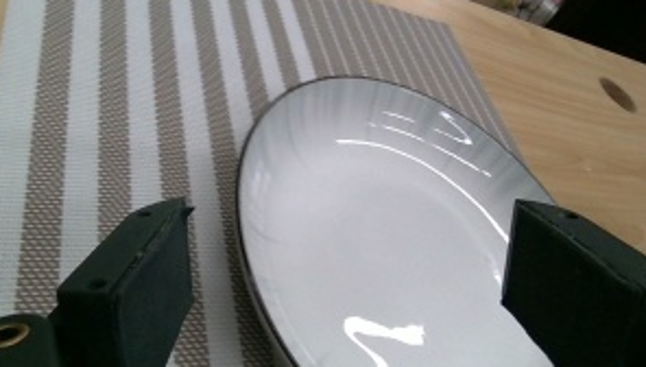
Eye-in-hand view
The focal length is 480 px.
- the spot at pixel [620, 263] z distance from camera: 3 inches
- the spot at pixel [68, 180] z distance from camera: 6 inches
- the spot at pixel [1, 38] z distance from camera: 7 inches
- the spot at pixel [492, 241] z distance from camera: 10 inches
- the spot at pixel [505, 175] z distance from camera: 10 inches
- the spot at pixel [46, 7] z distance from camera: 8 inches
